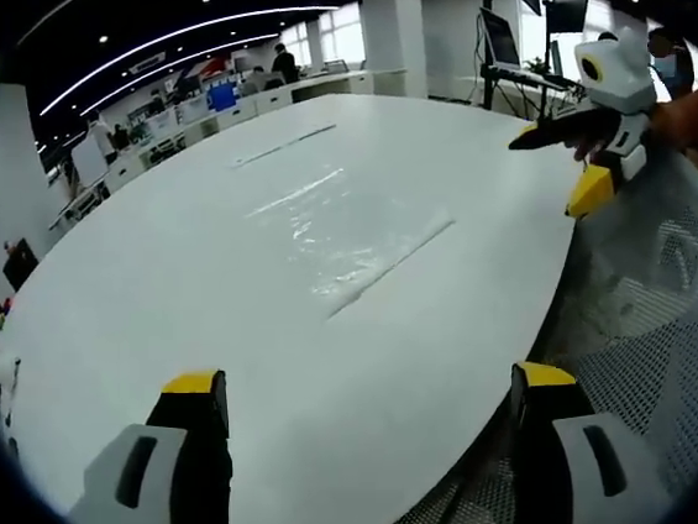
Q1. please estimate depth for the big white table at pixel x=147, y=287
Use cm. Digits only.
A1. 27.2

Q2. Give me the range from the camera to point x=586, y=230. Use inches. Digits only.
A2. 9.0

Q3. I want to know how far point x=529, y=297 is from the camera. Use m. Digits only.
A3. 0.187

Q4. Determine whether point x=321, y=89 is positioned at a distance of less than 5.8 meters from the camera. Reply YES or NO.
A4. YES

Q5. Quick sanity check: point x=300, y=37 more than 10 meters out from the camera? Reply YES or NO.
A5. NO

